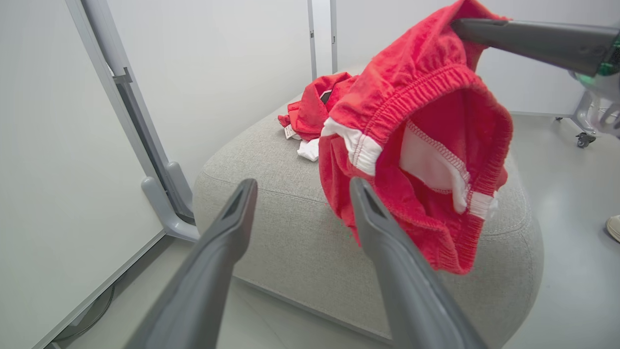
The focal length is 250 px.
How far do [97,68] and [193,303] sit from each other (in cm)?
64.7

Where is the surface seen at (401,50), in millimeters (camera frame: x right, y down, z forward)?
(58, -79, 151)

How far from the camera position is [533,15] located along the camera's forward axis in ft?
2.854

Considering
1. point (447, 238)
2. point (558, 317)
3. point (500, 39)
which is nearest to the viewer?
point (500, 39)

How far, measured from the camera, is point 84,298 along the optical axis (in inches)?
20.78

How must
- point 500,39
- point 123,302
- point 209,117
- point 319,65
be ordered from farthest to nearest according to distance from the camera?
1. point 319,65
2. point 209,117
3. point 123,302
4. point 500,39

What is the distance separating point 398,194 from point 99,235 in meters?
0.662

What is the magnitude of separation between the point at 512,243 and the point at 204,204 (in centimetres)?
44.7

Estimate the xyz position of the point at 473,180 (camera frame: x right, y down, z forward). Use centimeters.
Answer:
(11.7, 0.5, 17.2)

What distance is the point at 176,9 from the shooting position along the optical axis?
0.618 metres

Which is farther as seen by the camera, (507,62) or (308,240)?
(507,62)

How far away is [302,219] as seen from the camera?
34.7 centimetres

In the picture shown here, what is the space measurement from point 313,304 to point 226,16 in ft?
2.858

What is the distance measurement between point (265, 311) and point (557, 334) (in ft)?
1.910

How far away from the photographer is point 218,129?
84.1 cm

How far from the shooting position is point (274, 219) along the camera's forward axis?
0.368m

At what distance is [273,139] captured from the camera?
470 millimetres

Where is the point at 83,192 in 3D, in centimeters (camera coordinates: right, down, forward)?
(-47.7, 3.9, 50.1)

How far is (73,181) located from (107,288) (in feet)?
0.900

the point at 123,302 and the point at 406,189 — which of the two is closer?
the point at 406,189

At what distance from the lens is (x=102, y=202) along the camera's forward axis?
1.771ft

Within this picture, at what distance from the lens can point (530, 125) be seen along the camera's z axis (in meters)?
1.170

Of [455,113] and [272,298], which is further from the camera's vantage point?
[272,298]
